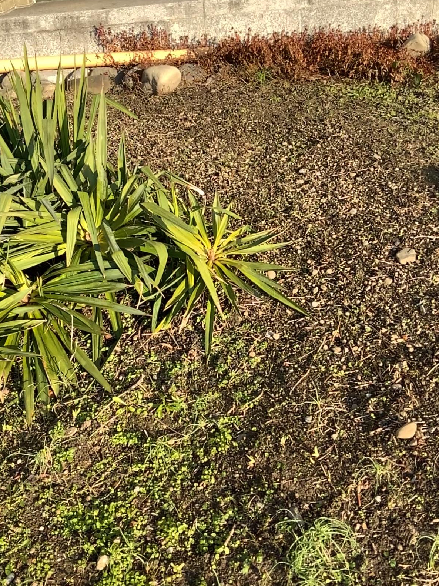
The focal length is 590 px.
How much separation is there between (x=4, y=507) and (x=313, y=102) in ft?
12.0

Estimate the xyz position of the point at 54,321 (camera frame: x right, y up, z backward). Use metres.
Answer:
(-0.59, -0.10, -2.10)

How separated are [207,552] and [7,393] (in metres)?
0.87

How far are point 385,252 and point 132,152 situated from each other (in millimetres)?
1809

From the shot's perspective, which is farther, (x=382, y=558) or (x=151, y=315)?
(x=151, y=315)

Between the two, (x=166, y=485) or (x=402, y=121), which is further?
(x=402, y=121)

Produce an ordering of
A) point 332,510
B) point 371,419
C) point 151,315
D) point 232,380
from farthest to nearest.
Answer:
1. point 151,315
2. point 232,380
3. point 371,419
4. point 332,510

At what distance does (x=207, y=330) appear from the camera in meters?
2.11

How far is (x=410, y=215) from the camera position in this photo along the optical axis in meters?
2.73

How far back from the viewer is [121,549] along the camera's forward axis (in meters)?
1.48

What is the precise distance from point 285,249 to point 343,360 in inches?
29.4

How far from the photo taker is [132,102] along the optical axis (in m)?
4.62

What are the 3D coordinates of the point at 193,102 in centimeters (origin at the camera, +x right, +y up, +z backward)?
(-20, 147, -451)

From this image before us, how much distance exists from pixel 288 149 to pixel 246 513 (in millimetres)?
2498

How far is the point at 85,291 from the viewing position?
2146 millimetres

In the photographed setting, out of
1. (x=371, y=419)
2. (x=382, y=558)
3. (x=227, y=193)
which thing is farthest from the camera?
(x=227, y=193)

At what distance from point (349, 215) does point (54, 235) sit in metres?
1.37

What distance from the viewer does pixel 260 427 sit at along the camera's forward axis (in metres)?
1.74

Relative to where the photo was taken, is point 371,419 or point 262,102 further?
point 262,102

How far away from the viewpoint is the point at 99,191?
221 centimetres

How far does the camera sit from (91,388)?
1.93 metres

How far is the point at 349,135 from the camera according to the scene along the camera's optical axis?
3.69 metres

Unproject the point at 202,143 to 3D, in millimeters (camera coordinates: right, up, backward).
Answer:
(-110, 944, -3696)
